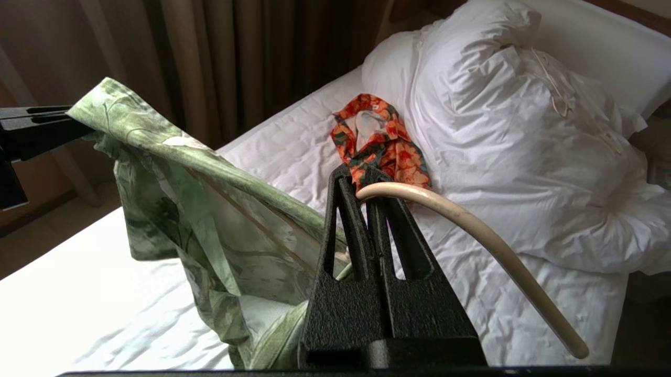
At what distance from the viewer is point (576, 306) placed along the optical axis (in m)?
0.87

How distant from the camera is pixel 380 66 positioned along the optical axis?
1.23 meters

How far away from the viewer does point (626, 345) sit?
146.0 cm

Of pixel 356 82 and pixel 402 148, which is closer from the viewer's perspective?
pixel 402 148

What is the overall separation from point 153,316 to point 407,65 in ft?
3.39

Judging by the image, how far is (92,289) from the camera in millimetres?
727

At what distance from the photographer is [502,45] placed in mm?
951

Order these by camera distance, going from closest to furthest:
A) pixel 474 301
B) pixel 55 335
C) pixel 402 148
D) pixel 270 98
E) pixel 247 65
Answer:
pixel 55 335
pixel 474 301
pixel 402 148
pixel 247 65
pixel 270 98

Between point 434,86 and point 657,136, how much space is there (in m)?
1.13

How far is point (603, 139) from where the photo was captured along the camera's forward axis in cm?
93.7

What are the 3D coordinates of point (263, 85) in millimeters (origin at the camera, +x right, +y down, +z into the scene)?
(-371, -534, 1716)

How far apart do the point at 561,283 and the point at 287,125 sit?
3.081ft

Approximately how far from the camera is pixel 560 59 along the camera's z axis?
1205mm

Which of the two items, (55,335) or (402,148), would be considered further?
(402,148)

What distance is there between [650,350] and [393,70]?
5.417ft

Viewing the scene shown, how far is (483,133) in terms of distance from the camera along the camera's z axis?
2.945 ft

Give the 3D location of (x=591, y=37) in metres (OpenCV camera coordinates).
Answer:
(0.867, -0.520, 1.136)

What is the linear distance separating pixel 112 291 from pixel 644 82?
1.70m

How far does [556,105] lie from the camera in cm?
87.5

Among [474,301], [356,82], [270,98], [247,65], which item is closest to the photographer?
[474,301]

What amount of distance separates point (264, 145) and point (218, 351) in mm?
605

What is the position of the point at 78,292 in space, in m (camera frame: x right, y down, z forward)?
(-0.552, 0.220, 0.718)

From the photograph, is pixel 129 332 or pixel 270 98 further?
pixel 270 98
